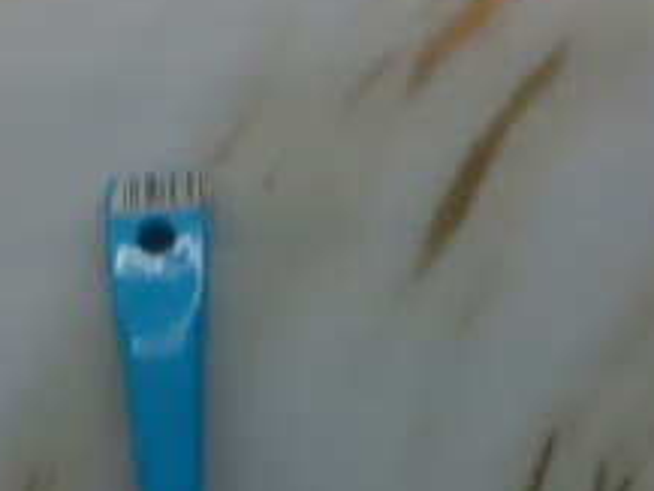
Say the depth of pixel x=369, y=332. Approx. 33.5 cm
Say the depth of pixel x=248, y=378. Approx. 32.9 cm
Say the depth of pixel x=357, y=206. Approx. 34.0 cm
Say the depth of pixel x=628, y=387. Approx. 34.1 cm
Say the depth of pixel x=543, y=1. Approx. 35.6 cm
